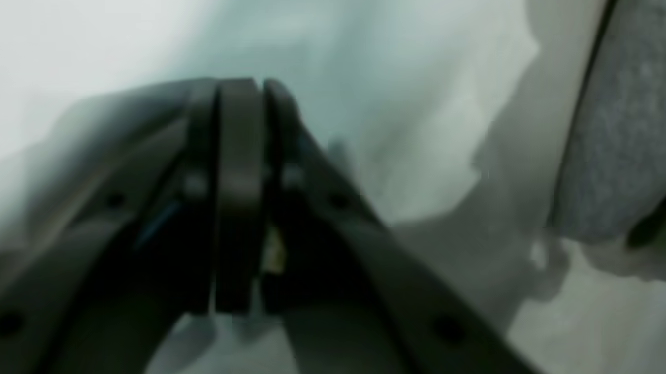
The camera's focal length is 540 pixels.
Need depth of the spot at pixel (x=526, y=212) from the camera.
~22.0cm
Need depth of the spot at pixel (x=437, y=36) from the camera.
~16.2cm
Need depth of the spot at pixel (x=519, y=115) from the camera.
~19.6cm
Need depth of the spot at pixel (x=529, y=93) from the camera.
~19.5cm
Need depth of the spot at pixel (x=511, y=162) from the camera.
~20.3cm
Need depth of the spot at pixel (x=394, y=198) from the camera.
~17.6cm
